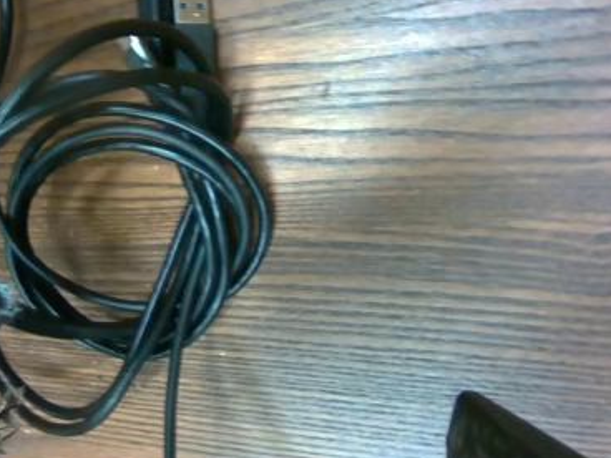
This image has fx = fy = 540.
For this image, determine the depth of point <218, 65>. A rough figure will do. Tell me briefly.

Somewhere near 7 in.

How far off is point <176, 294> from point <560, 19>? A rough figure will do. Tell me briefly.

Somewhere around 6 in.

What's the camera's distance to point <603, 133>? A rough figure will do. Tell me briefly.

Close to 7 in.

